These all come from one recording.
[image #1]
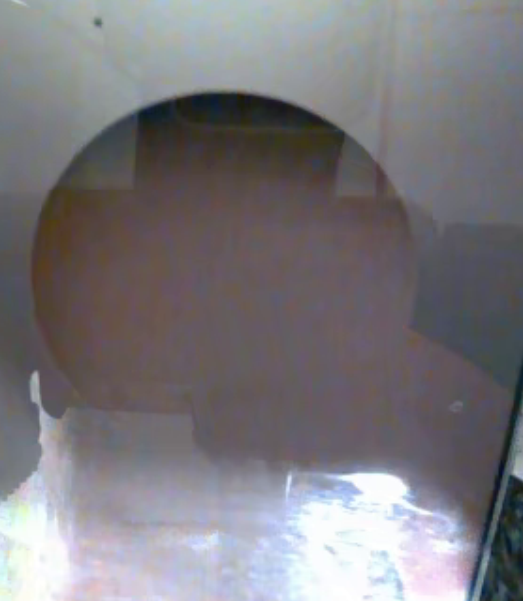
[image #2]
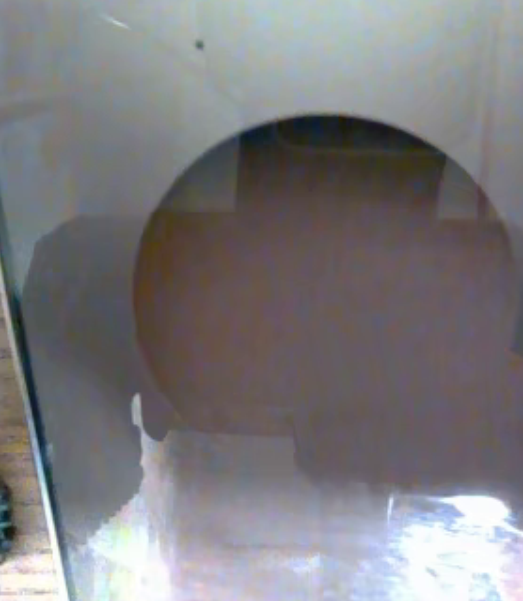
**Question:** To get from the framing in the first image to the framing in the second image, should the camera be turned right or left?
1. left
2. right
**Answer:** 1.

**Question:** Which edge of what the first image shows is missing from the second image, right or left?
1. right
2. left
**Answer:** 1.

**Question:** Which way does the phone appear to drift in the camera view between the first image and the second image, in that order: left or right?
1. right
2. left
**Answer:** 1.

